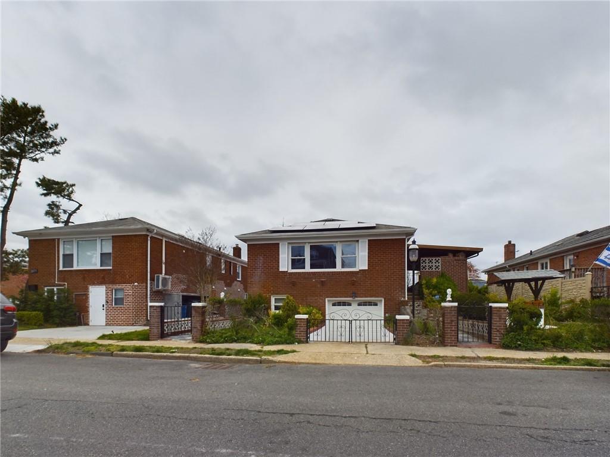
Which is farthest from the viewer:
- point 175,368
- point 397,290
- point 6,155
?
point 6,155

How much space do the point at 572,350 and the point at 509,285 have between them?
25.7 feet

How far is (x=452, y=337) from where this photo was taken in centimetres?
1159

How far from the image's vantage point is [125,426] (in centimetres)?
491

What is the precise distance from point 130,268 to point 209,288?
14.1 ft

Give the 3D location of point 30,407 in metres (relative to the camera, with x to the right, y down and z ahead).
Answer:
(-4.00, 2.62, 5.78)

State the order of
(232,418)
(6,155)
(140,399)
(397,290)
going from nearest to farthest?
(232,418)
(140,399)
(397,290)
(6,155)

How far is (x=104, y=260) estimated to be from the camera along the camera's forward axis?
21391 mm

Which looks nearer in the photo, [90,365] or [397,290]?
[90,365]

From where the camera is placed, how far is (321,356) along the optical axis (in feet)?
33.6

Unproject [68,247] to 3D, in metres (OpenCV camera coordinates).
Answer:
(-13.08, 1.04, 21.91)

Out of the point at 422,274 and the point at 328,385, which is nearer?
the point at 328,385

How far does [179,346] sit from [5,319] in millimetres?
4515

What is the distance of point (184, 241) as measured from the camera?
23.5 metres

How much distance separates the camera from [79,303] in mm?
21188

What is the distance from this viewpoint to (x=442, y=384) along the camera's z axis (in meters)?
7.39

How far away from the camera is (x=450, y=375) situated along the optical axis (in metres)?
8.23

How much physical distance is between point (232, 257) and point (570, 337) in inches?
906

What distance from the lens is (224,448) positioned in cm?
426

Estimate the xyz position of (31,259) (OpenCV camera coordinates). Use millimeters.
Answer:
(-15276, 1712, 22125)

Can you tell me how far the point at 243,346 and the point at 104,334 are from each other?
22.4 ft

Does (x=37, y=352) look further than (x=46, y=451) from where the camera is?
Yes

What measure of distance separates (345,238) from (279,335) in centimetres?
702
